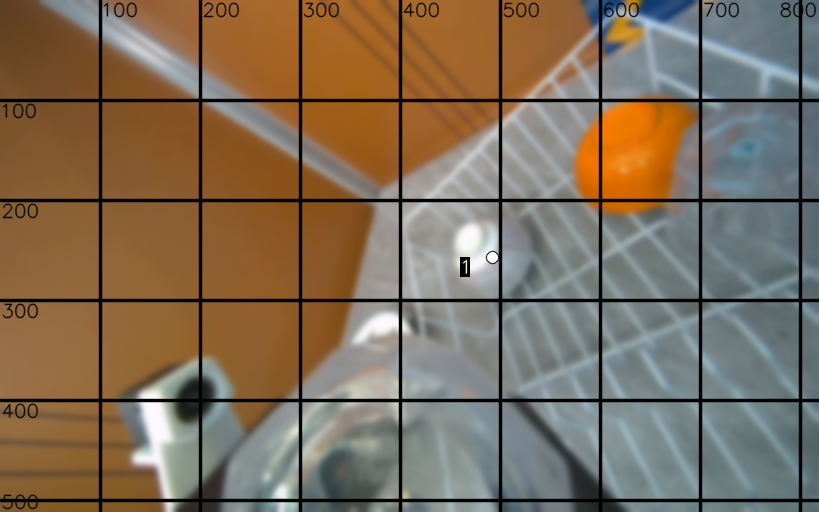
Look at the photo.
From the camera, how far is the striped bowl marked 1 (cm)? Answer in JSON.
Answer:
{"result_cm": 35.1}
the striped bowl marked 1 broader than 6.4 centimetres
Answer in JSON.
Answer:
{"result": true}
